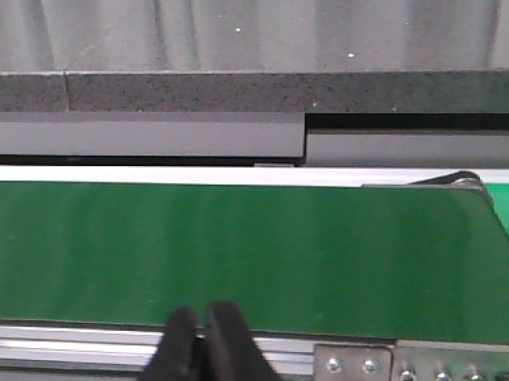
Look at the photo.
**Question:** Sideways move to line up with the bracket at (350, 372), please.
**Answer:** 6.4 centimetres right

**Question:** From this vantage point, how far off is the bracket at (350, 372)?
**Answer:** 29.3 centimetres

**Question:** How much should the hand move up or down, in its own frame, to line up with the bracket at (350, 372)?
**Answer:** 11.3 centimetres down

